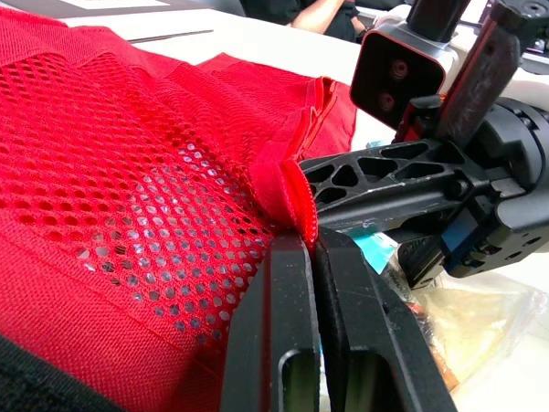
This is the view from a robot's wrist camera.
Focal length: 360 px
How far into the scene is pixel x=429, y=122, counting from the camera? No need to be exact. Tell me briefly.
Looks like 13 centimetres.
How far does pixel x=435, y=169 lie from the point of view of this shot? No need to be exact. Answer in a sentence.
That's 12 centimetres.
How much farther from the viewer is pixel x=410, y=282 than pixel x=414, y=333? No need to be exact. Tell me briefly.
Roughly 12 centimetres.
Report the depth value at pixel x=496, y=228. No need to be exact. Tell me briefly.
Around 11 centimetres.
How far is pixel x=321, y=286 from me, looking through this camera? No need to be exact. Tell me briefly.
About 7 centimetres.
Please compute the straight-line distance between pixel x=414, y=333 and pixel x=321, y=286. No need to be exact. Answer in a sentence.
That's roughly 2 centimetres.
Report the depth value at pixel x=58, y=271. No need to be exact. Tell me briefly.
8 centimetres or so.
